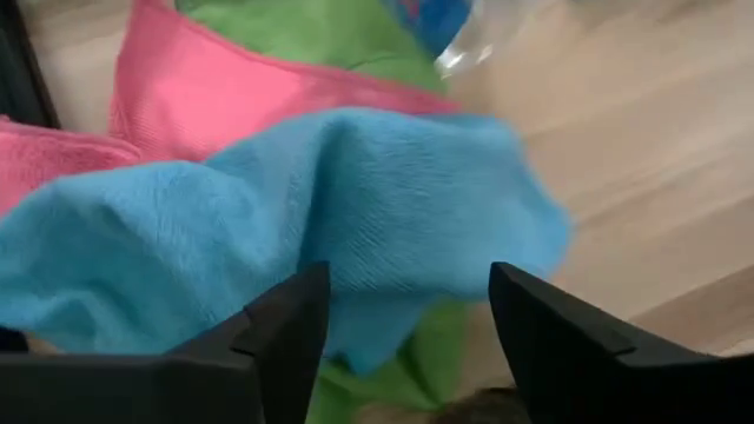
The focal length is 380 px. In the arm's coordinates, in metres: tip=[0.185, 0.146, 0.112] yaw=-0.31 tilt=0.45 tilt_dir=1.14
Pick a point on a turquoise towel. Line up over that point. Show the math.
Turquoise towel: at (389, 193)
Spot straight below the gripper: (404, 276)
Offset right in the image ≈ -0.005 m
Offset up in the image ≈ 0.029 m
Image right, in the arm's axes = (cos(yaw), sin(yaw)) = (cos(-0.31), sin(-0.31)) = (0.952, -0.305)
Image up, in the arm's axes = (-sin(yaw), cos(yaw)) = (0.305, 0.952)
Move = offset right × image right + offset up × image up = -0.005 × (0.952, -0.305) + 0.029 × (0.305, 0.952) = (0.004, 0.029) m
Target = tip + move = (0.185, 0.146) + (0.004, 0.029) = (0.189, 0.175) m
Distance to move = √(0.004² + 0.029²) = 0.029 m
Already lined up (within 0.02 m)? 0.029 ≥ 0.02, so no
